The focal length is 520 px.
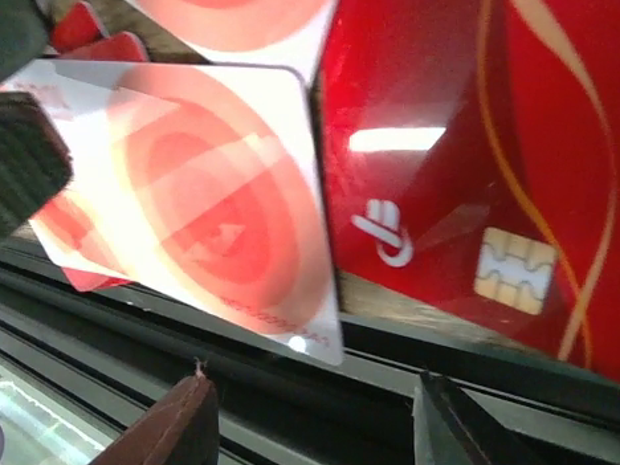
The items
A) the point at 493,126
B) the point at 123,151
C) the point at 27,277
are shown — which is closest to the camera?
the point at 493,126

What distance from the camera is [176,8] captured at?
73 mm

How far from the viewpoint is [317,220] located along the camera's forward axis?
7.9 cm

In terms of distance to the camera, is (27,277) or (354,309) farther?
(27,277)

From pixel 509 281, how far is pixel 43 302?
205 mm

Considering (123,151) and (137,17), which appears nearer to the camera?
(137,17)

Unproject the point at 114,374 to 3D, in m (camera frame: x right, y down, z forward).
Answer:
(-0.067, 0.049, 0.178)

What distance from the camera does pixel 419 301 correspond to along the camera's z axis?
0.076 meters

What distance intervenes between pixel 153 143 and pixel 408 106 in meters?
0.052

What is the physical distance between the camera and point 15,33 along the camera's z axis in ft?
0.309

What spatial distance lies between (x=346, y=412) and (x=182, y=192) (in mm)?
62

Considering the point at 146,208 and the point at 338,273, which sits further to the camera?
the point at 146,208

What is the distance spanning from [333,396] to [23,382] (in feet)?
0.767

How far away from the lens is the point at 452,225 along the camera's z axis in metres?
0.065

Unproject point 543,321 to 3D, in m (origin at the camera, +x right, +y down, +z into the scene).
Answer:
(0.029, 0.011, 0.065)

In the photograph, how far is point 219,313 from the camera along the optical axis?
0.362ft

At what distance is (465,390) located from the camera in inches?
3.67

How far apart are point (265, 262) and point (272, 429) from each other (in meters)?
0.056

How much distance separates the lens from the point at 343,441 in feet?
0.389

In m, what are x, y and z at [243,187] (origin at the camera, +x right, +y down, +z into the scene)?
(-0.011, -0.007, 0.085)

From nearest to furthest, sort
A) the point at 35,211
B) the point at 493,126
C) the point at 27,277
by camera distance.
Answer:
the point at 493,126 → the point at 35,211 → the point at 27,277

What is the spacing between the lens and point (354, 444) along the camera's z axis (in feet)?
0.384
